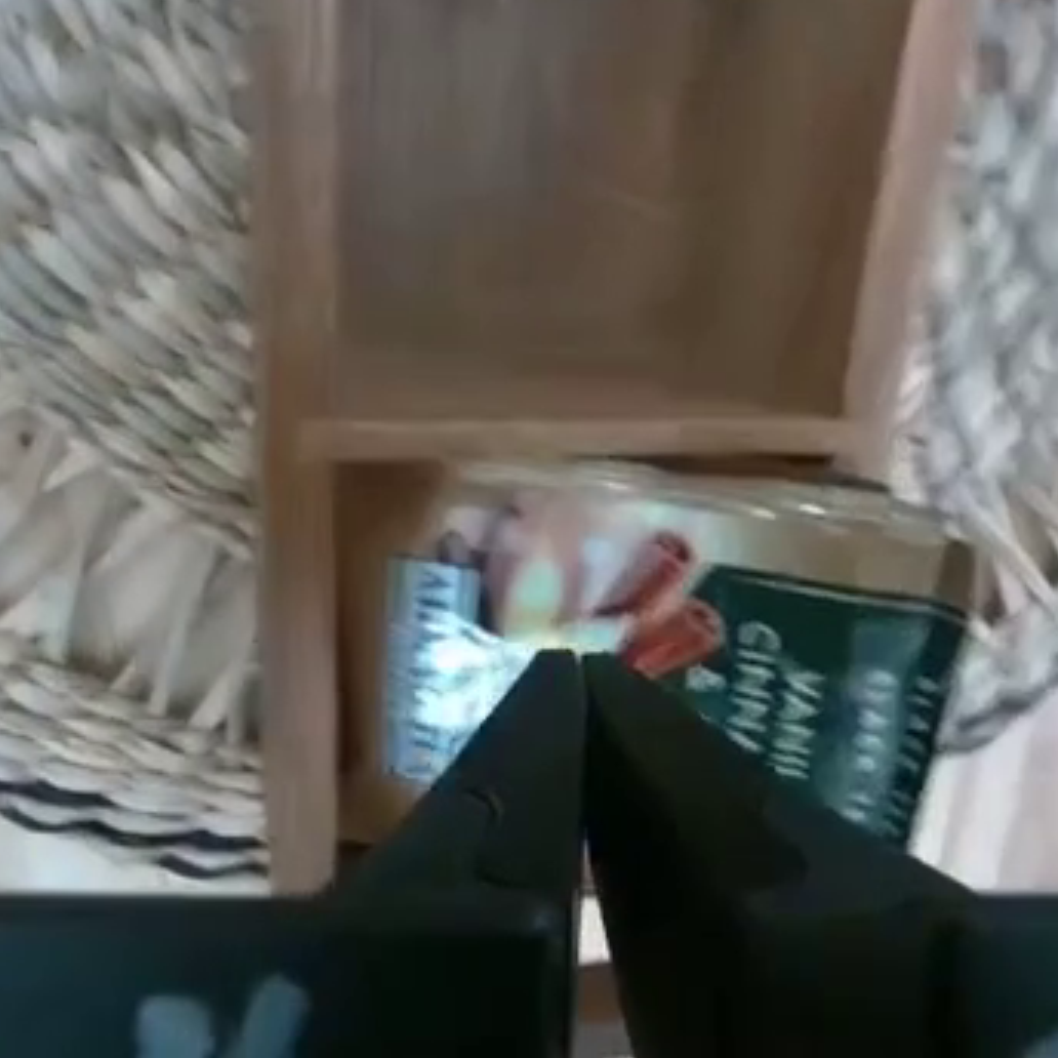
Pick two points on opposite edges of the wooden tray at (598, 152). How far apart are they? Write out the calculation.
True span ≈ 7.6 cm
Edges: (262, 421), (887, 421)
Apparent span = 887 - 262 = 625 px
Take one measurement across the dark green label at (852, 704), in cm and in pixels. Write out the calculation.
True span ≈ 2.9 cm
Edges: (703, 660), (936, 729)
Apparent span = √((936 - 703)² + (729 - 660)²) = 243 px
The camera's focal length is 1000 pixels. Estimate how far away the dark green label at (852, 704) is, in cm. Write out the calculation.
Depth = focal length × true span / apparent span = 1000 × 2.9 / 243 = 11.9 cm
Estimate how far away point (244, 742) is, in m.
0.178
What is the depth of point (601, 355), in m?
0.156
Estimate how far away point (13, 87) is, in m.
0.134
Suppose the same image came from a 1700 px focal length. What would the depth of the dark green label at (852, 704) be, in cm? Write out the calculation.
Depth = focal length × true span / apparent span = 1700 × 2.9 / 243 = 20.3 cm
